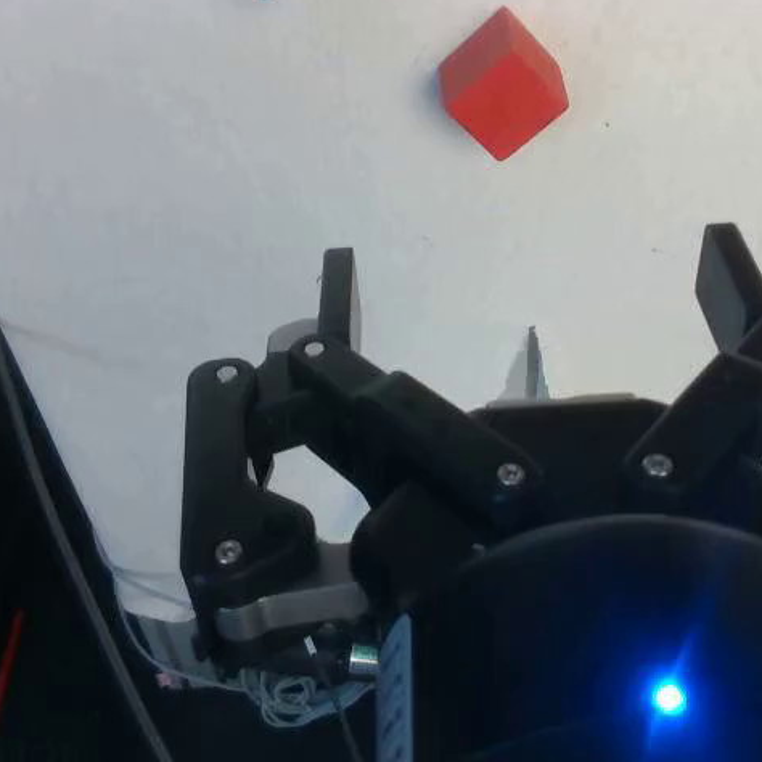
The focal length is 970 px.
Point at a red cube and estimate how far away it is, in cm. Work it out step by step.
Location: (500, 82)
Endpoints: (462, 43), (541, 130)
Size in pixels = √((541 - 462)² + (130 - 43)²) = 118 px
Actual size ≈ 6.7 cm
Depth = focal length · actual size / size in pixels = 970 · 6.7 / 118 = 55.1 cm
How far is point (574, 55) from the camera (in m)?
0.557
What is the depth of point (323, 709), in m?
1.049
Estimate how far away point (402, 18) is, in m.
0.541
